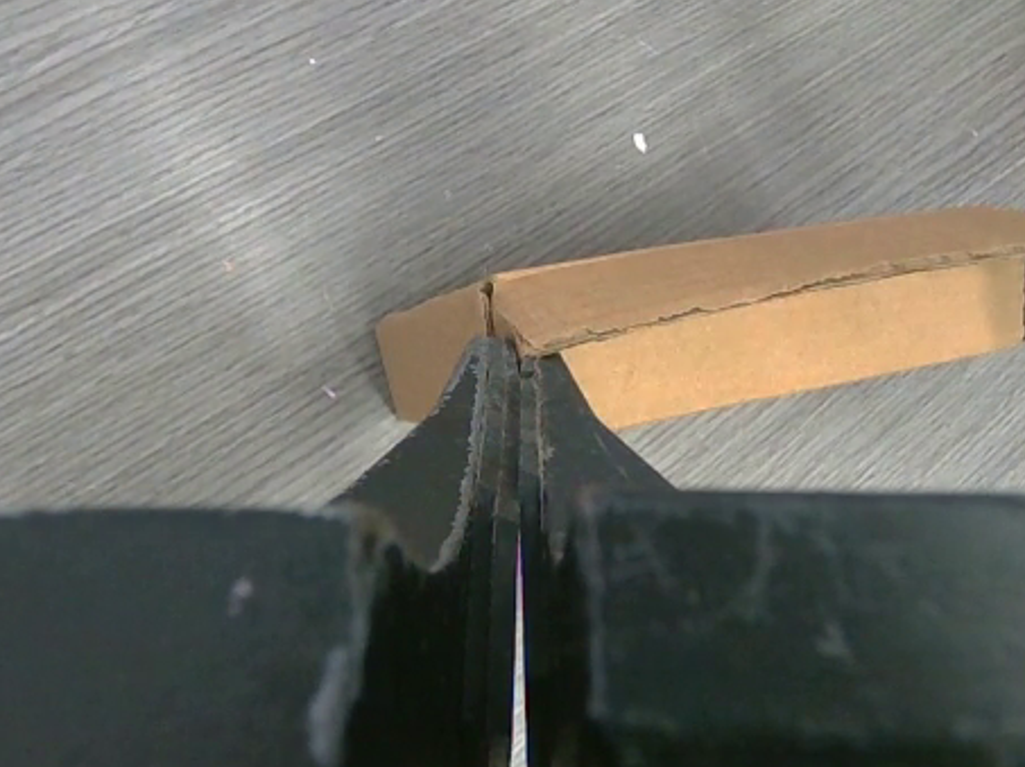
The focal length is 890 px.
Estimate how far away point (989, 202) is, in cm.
31.1
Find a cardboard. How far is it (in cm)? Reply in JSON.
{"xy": [673, 331], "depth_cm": 15.8}
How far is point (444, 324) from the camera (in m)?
0.178
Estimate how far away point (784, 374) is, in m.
0.172
